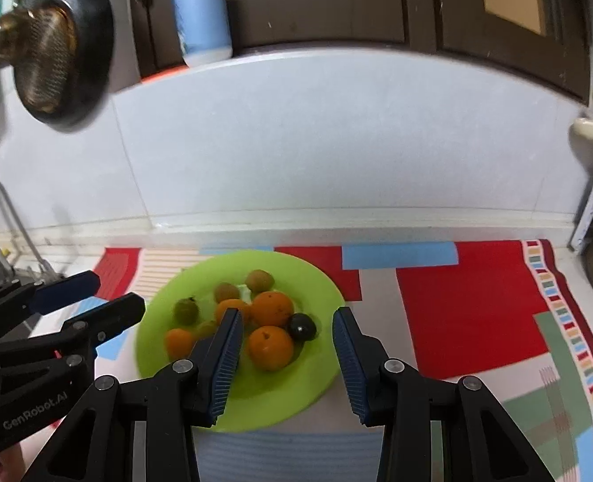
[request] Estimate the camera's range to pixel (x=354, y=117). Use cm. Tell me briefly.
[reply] From the viewpoint of this photo, pixel (x=354, y=117) is 26.3 cm away.
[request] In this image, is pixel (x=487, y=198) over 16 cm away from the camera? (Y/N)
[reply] Y.
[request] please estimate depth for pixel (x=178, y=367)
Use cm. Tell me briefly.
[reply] Seen from the camera, pixel (x=178, y=367) lies at a depth of 7.4 cm.
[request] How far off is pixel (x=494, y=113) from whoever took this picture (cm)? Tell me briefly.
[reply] The distance between the lens and pixel (x=494, y=113) is 23.3 cm.
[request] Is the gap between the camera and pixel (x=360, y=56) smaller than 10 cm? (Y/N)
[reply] N.
